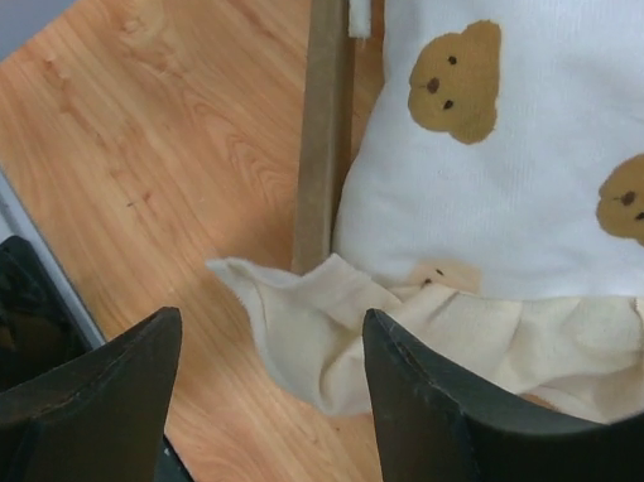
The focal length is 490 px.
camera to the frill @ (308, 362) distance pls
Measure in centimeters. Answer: 20.9
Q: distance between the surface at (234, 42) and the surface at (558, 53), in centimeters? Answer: 30.4
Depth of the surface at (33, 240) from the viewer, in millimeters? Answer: 383
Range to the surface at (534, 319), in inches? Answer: 8.2
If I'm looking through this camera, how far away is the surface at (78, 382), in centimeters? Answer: 8.5
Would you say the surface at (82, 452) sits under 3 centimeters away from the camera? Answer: No
